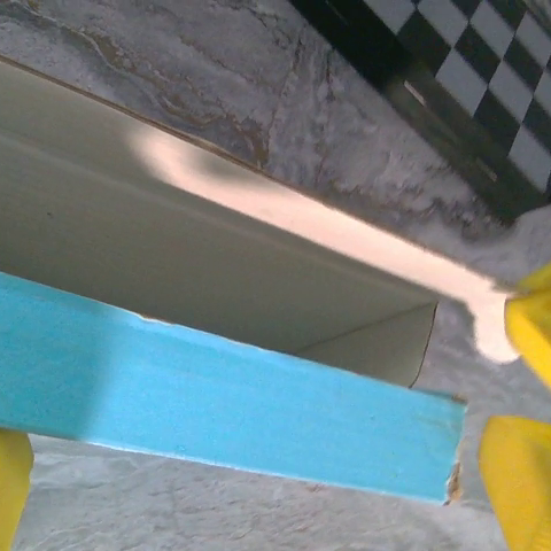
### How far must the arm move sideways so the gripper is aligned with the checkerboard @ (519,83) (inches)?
Just about 8.4 inches to the right.

